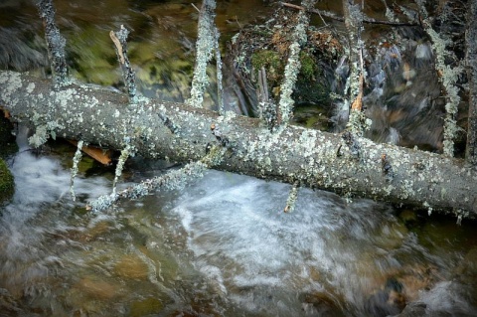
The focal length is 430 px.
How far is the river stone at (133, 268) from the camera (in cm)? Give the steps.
Opposite edges: (113, 267), (148, 267)
Real size: about 24.3 cm
Apparent size = 148 - 113 = 35 px
Distance = focal length * real size / apparent size = 430 * 24.3 / 35 = 298.5 cm
